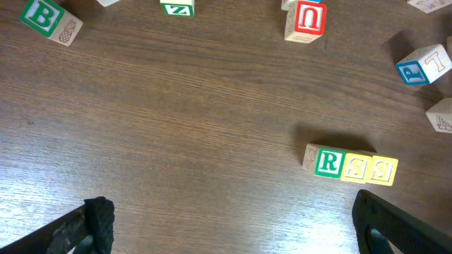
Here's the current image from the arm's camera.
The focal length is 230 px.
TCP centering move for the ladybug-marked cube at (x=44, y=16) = Left 162 mm; up 72 mm.
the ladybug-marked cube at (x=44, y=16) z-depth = 204 mm.
